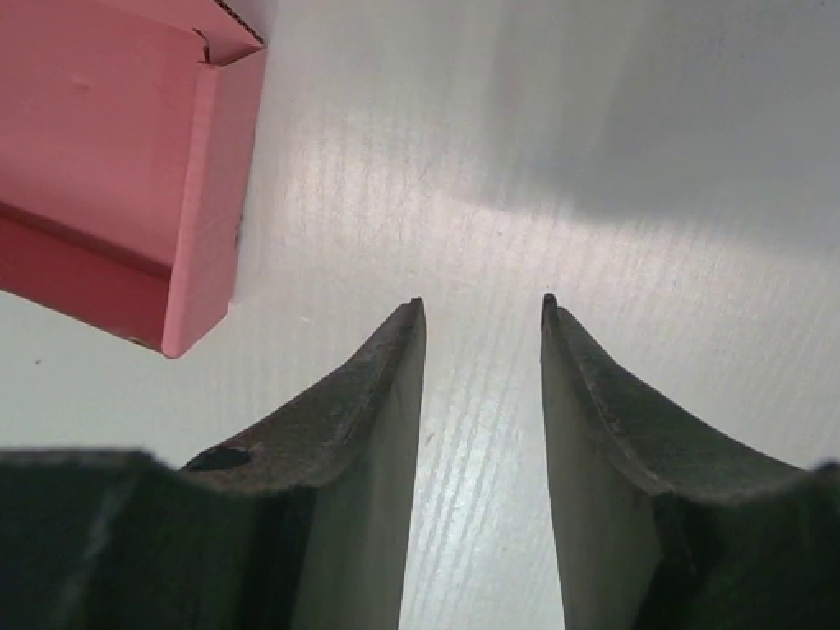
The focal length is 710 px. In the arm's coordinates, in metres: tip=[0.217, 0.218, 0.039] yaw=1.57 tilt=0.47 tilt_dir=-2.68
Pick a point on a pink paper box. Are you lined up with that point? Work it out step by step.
Pink paper box: at (25, 132)
Spot straight below the gripper: (510, 245)
Offset right in the picture ≈ -0.135 m
Offset up in the picture ≈ 0.021 m
Picture right, in the arm's axes = (cos(yaw), sin(yaw)) = (cos(1.57), sin(1.57)) = (0.001, 1.000)
Picture up, in the arm's axes = (-sin(yaw), cos(yaw)) = (-1.000, 0.001)
Move = offset right · picture right + offset up · picture up = -0.135 · (0.001, 1.000) + 0.021 · (-1.000, 0.001) = (-0.021, -0.135) m
New position = tip + move = (0.217, 0.218) + (-0.021, -0.135) = (0.196, 0.083) m
Length of the move = √((-0.021)² + (-0.135)²) = 0.137 m
Lined up (within 0.02 m)? 0.137 ≥ 0.02, so no
